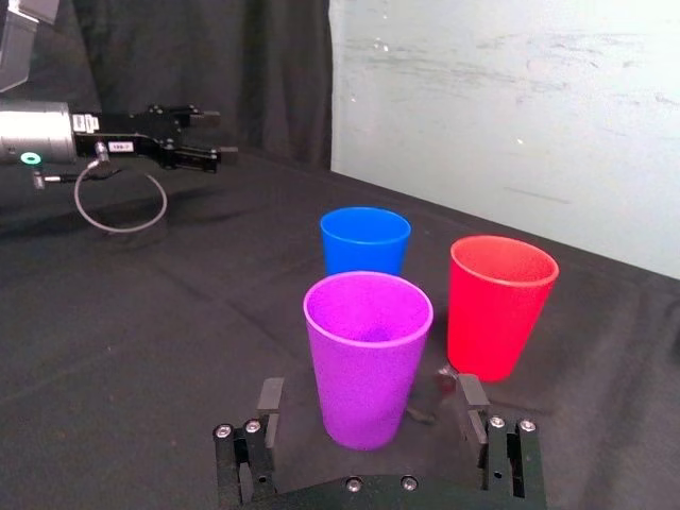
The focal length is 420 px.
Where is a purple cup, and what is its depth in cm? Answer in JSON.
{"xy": [369, 319], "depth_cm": 24.9}
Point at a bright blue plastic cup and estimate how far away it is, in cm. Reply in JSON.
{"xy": [384, 228], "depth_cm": 32.5}
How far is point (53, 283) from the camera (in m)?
0.37
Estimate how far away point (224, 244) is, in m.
0.44
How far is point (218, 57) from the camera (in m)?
0.85
